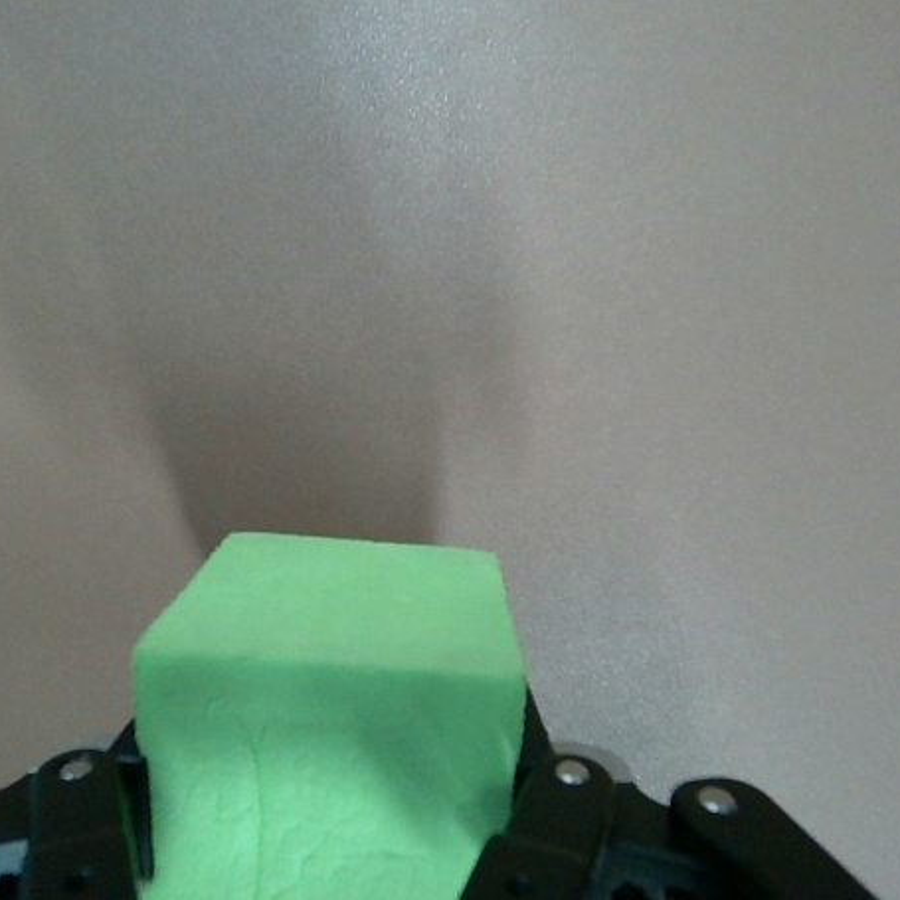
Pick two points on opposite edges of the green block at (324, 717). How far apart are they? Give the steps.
Physical size ≈ 5.9 cm
Edge pixels: (137, 717), (521, 717)
Size in pixels = 521 - 137 = 384 px
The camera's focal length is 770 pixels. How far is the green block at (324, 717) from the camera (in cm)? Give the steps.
Depth = focal length · physical size / size in pixels = 770 · 5.9 / 384 = 11.8 cm
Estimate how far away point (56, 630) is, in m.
0.228
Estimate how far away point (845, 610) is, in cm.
21.3
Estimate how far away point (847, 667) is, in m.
0.216
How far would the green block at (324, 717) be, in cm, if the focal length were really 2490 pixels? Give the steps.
Depth = focal length · physical size / size in pixels = 2490 · 5.9 / 384 = 38.3 cm
